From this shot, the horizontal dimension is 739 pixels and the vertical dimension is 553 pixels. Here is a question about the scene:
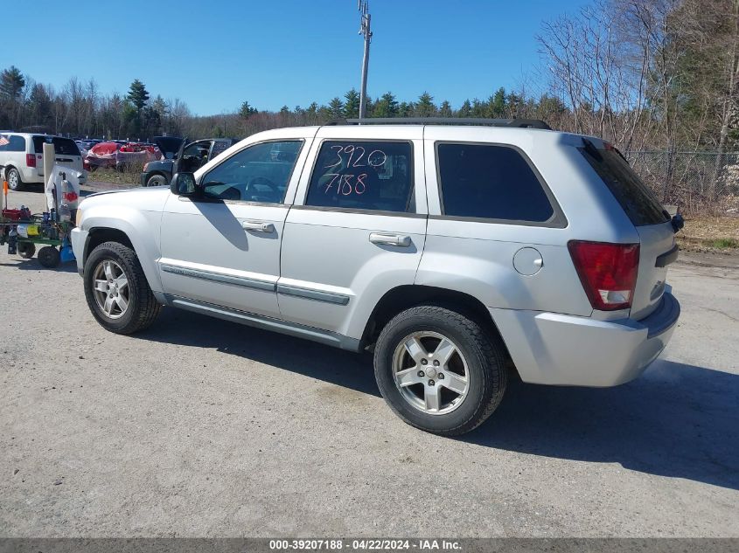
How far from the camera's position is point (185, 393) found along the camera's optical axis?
4.31 metres

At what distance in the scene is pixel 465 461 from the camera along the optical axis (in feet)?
11.7

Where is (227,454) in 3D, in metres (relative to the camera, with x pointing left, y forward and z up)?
(0.82, 3.51, -1.04)

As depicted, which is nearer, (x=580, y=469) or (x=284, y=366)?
(x=580, y=469)

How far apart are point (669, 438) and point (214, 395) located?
3.09m

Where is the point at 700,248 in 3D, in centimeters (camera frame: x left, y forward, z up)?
(-670, 1226, 57)

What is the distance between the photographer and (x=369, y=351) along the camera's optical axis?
429cm

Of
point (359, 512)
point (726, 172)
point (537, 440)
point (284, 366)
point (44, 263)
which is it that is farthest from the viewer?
point (726, 172)

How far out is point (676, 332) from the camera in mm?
6309

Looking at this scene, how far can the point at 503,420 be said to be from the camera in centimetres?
414

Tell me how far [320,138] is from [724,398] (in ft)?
12.0

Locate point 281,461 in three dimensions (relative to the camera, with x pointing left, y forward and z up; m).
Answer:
(0.51, 3.46, -1.06)

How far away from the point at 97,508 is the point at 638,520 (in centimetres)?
269

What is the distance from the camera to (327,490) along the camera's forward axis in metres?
3.19

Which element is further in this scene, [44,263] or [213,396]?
[44,263]

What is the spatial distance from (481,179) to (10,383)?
3.60m

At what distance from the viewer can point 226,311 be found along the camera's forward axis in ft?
15.6

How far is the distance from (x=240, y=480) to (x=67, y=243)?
591 cm

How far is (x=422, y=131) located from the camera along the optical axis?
3998 millimetres

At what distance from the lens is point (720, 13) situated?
1936 centimetres

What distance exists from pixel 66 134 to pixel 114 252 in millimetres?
72442

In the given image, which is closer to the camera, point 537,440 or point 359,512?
point 359,512

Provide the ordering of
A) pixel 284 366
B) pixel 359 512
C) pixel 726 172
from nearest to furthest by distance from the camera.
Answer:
1. pixel 359 512
2. pixel 284 366
3. pixel 726 172
